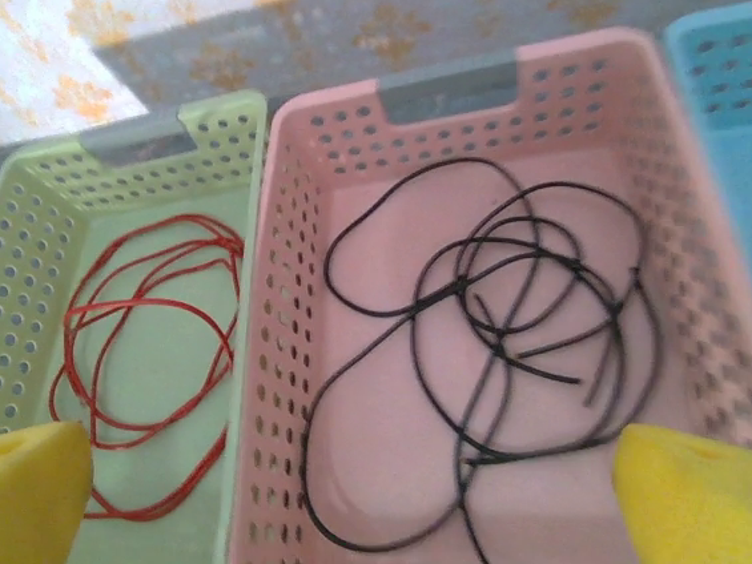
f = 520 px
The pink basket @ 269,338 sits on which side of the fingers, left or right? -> Looks like left.
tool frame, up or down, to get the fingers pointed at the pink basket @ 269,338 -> Move down.
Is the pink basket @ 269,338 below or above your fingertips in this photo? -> The pink basket @ 269,338 appears above the fingertips in the photo.
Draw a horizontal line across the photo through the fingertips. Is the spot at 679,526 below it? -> Yes.
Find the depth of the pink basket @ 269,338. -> Roughly 0.262 metres.
